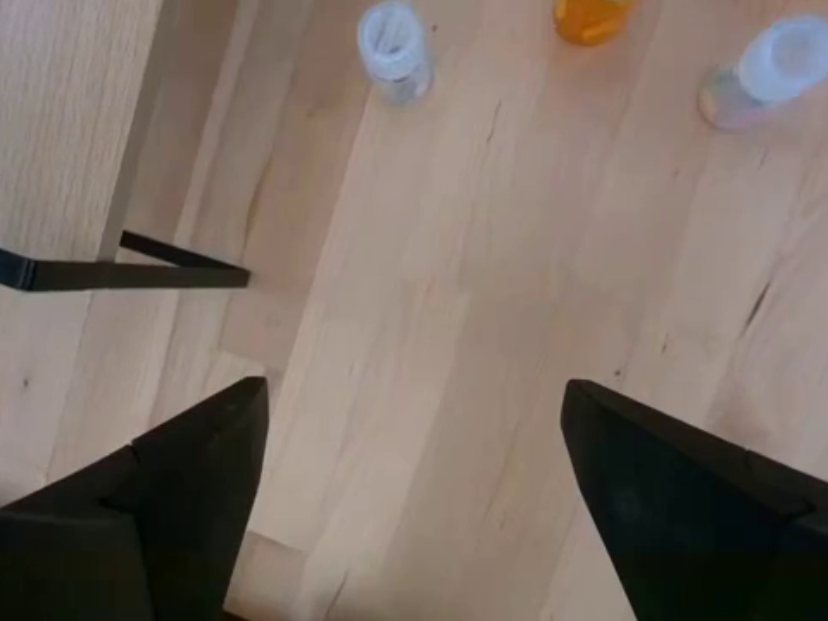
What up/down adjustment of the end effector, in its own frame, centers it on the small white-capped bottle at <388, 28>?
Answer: up: 94 millimeters
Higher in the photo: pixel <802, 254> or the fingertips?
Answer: pixel <802, 254>
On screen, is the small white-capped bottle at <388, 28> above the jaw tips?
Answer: yes
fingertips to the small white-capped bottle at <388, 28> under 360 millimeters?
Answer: yes
